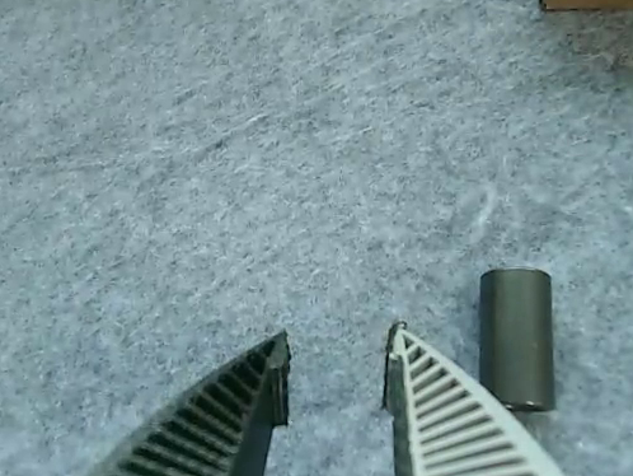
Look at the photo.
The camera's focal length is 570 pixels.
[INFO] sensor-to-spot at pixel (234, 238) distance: 18.5cm
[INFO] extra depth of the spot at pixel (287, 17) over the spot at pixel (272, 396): 9.6cm
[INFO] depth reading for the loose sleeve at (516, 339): 13.7cm
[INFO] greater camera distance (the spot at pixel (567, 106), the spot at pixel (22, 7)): the spot at pixel (22, 7)
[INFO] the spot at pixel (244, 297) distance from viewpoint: 17.6cm
